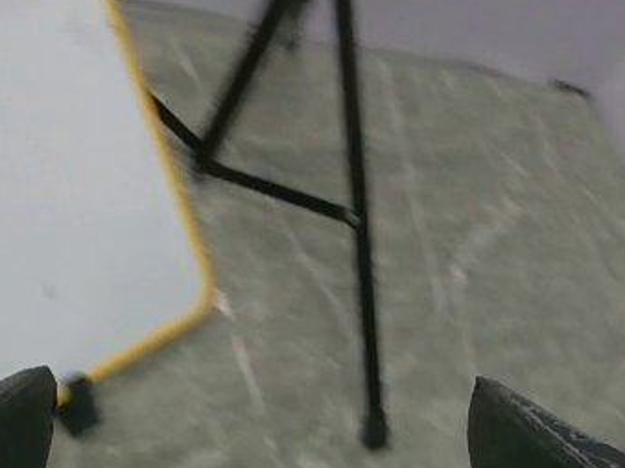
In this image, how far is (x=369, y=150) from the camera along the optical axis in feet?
2.24

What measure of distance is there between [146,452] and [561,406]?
1.164 ft

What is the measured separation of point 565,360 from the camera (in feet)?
2.07

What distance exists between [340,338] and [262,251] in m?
0.09

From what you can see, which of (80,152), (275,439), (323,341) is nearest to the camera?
(80,152)

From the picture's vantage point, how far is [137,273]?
41.7 centimetres

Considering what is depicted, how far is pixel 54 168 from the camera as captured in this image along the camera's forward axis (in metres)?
0.39

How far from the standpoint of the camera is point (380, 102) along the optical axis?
0.74m

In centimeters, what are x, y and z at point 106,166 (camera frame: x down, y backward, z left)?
(-3.7, -40.8, 11.6)

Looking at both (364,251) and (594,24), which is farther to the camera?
(594,24)

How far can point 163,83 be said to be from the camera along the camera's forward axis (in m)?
0.61

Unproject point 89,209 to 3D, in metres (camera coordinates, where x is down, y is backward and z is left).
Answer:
(-0.013, -0.398, 0.124)

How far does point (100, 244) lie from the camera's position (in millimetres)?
401

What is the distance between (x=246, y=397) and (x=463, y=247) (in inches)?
11.10

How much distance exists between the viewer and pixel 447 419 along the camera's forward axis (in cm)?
52.8

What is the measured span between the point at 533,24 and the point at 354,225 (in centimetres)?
53.3

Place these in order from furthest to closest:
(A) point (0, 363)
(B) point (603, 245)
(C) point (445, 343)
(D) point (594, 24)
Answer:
(D) point (594, 24) > (B) point (603, 245) > (C) point (445, 343) > (A) point (0, 363)

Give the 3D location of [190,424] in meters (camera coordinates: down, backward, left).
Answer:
(0.117, -0.433, 0.075)

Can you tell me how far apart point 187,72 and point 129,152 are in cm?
23.2

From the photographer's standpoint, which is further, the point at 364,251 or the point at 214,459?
the point at 364,251

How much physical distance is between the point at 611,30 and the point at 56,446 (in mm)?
813

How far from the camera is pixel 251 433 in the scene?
0.45m

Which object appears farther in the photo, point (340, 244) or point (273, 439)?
point (340, 244)
